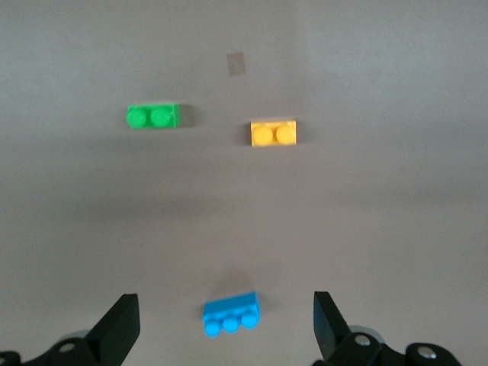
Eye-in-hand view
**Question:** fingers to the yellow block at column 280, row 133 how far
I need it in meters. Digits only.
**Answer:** 0.281

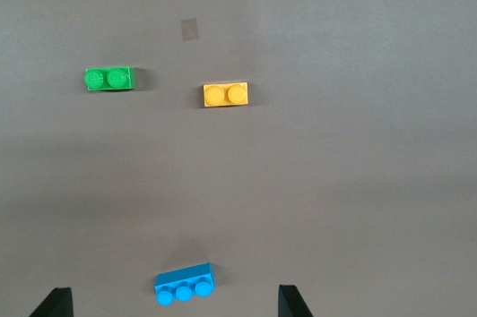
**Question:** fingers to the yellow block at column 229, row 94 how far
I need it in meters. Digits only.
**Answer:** 0.368

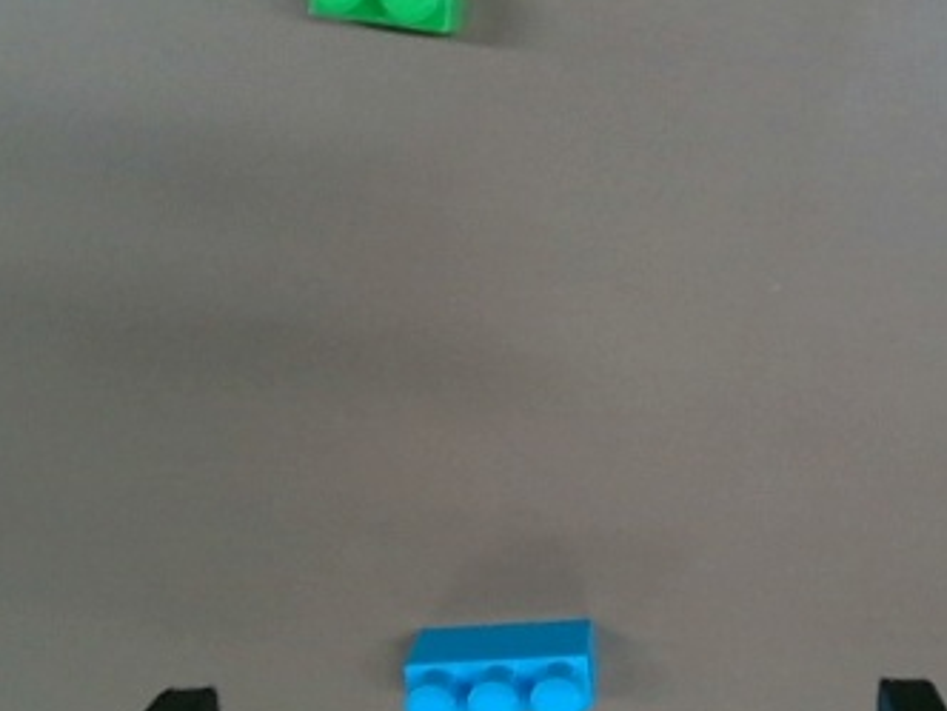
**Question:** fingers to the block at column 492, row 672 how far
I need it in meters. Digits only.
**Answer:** 0.421

